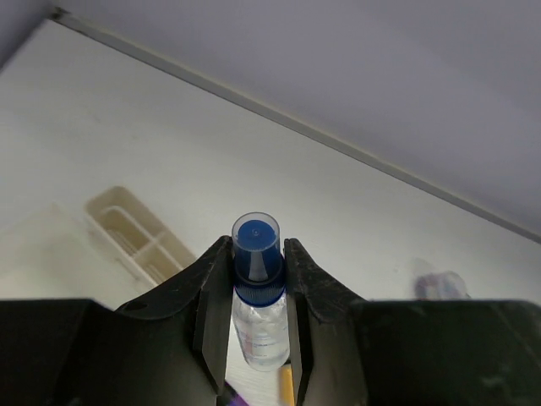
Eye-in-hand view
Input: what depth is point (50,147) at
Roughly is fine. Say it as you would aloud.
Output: Forty-two centimetres.
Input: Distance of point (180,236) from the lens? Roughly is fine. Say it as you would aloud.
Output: Forty-four centimetres.
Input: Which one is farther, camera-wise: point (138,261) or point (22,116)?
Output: Point (22,116).
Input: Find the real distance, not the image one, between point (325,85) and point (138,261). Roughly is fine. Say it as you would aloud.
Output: Forty-three centimetres.
